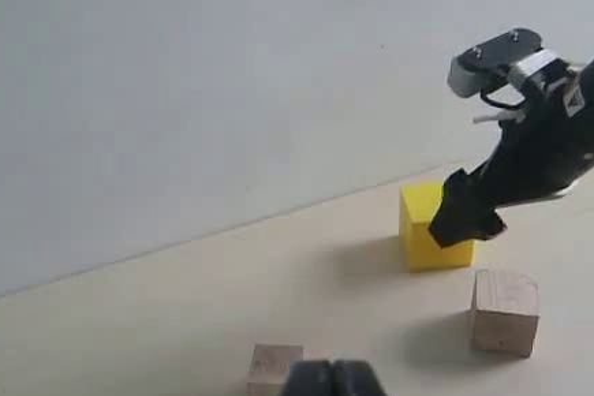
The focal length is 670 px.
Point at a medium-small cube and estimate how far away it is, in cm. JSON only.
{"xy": [273, 361], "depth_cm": 51.2}
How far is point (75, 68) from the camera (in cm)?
55.0
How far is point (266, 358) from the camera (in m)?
0.52
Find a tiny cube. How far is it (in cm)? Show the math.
Position in the image: (504, 313)
Opposite edges: (500, 352), (509, 272)
Span in the image = sqrt((509 - 500)**2 + (352 - 272)**2) = 81 px
Real span ~ 6.7 cm
Distance from the camera = focal length * real span / span in the image = 670 * 6.7 / 81 = 55.4 cm
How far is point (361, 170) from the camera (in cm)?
73.8
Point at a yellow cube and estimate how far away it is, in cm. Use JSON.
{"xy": [419, 200], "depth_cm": 63.9}
